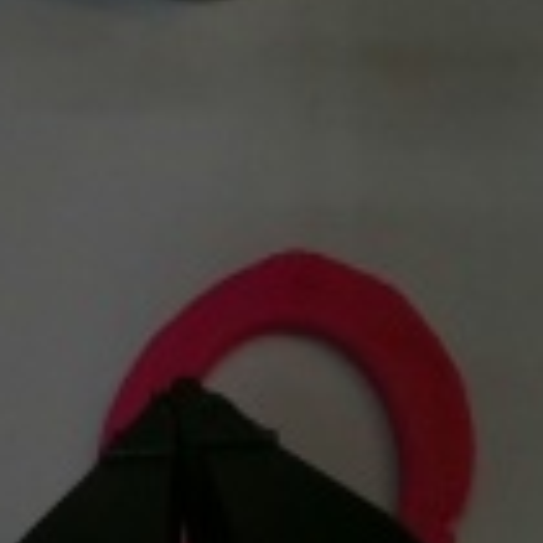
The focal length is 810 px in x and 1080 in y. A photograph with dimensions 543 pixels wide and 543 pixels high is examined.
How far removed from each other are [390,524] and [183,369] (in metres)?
0.11

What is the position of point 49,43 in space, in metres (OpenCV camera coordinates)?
(-0.065, -0.050, 0.231)

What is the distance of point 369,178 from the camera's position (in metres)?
0.22

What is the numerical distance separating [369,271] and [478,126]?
0.05 meters

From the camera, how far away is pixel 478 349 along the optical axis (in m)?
0.21

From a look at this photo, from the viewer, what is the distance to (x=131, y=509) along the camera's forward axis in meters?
0.10

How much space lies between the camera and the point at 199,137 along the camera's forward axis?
223 millimetres

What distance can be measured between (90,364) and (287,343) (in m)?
0.05

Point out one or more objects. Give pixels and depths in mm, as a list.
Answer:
- white board (514, 49): 245 mm

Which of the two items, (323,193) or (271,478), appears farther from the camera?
(323,193)

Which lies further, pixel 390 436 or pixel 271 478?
pixel 390 436

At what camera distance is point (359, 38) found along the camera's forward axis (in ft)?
0.79

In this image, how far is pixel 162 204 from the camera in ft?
0.70

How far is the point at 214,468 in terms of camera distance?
10.8 cm

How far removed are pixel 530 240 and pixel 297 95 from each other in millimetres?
68

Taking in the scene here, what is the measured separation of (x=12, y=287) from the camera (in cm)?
20.1

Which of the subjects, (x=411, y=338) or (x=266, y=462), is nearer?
(x=266, y=462)

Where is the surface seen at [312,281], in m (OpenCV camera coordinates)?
(0.010, 0.002, 0.206)
